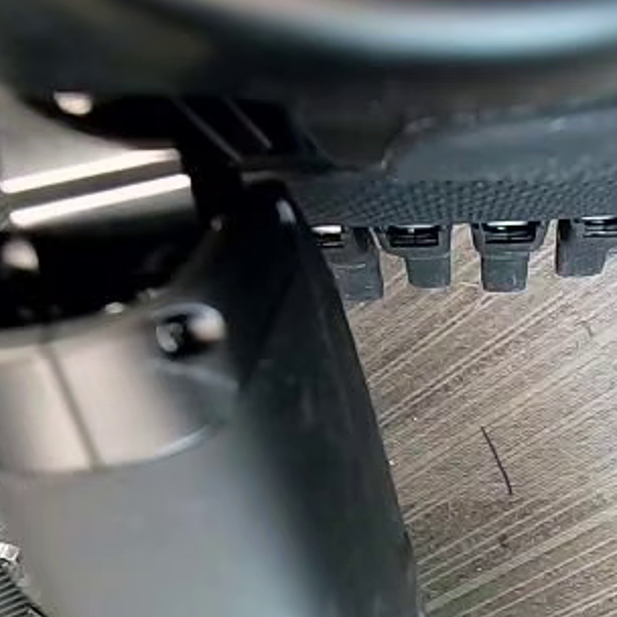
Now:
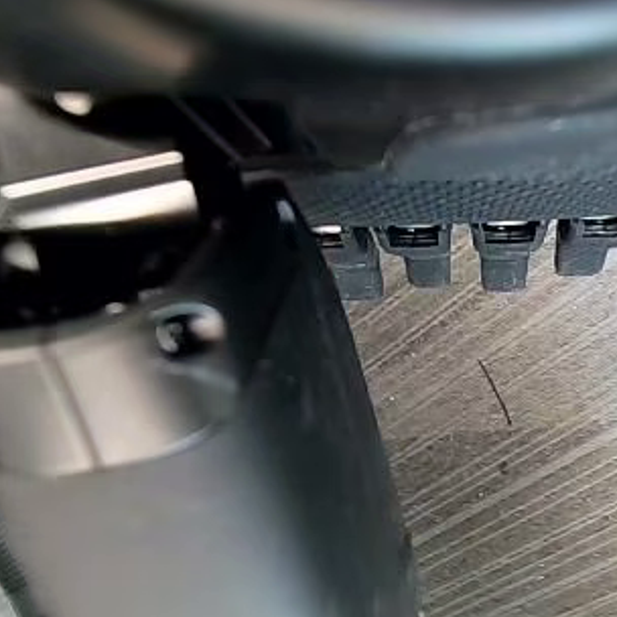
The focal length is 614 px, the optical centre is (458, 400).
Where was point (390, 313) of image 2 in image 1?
[394, 376]
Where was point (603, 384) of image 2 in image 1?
[608, 457]
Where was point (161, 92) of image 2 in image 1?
on the gripper
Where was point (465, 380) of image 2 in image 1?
[467, 446]
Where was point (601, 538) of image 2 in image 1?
out of view
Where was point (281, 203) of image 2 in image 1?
on the gripper
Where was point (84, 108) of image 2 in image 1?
on the gripper
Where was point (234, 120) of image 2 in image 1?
on the gripper
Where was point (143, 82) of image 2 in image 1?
on the gripper
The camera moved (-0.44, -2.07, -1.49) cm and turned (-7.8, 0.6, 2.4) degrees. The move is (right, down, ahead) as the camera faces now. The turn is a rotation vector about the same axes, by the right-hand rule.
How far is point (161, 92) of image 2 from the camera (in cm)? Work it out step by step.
Match in image 1: it moves with the camera, so can't triangulate
Estimated depth ≈ 4.8 cm
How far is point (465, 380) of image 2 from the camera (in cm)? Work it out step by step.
Match in image 1: (467, 446)
Lens distortion: small
Corrected for the turn = (467, 446) rotated by (7.8, -0.6, -2.4) degrees = (461, 362)
Disparity in y = 362 − 380 = -18 px
Pixels from centre = 362 − 400 = -38 px
Depth = (focal length × move down − pixels from centre × move ahead) / disparity = (614 × (-2.07) − (-38) × (-1.49)) / (-18) = (-1270.98 − 56.62) / (-18) = -1327.6 / (-18) = 73.8 cm
